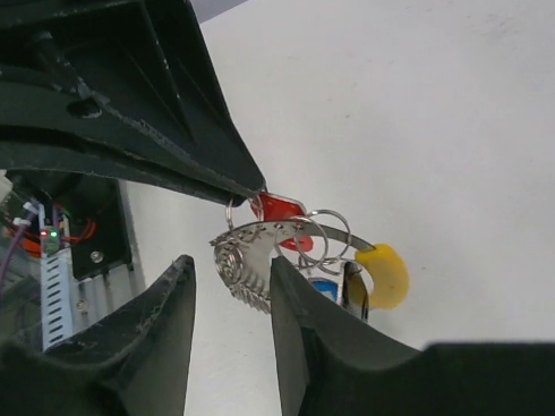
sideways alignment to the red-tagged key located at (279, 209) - Right: 19 mm.
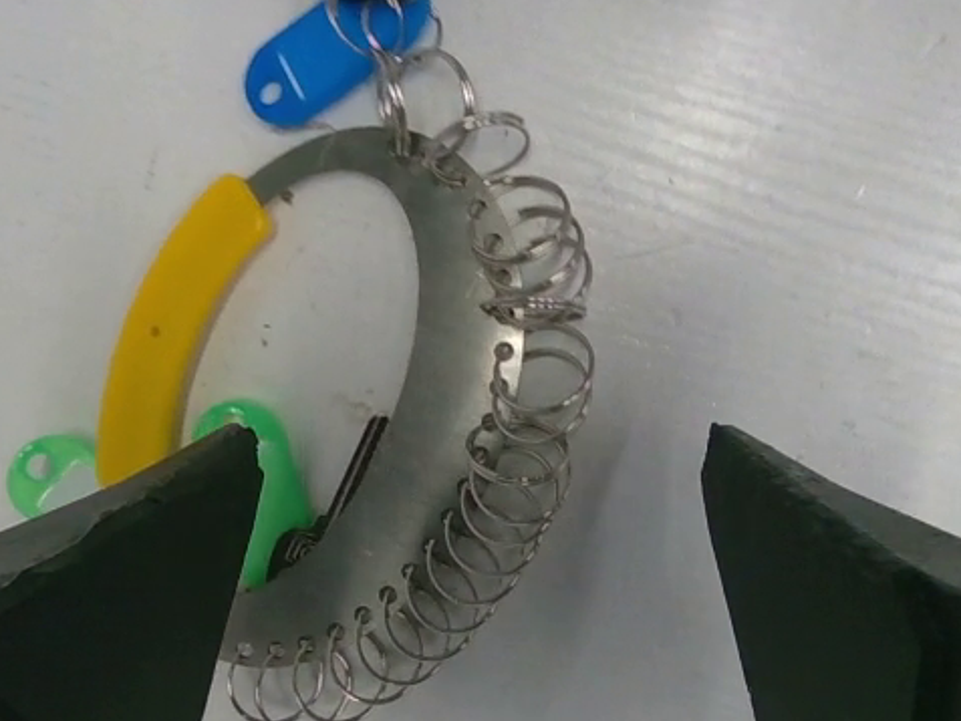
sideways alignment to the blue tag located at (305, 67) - Left: 41 mm.
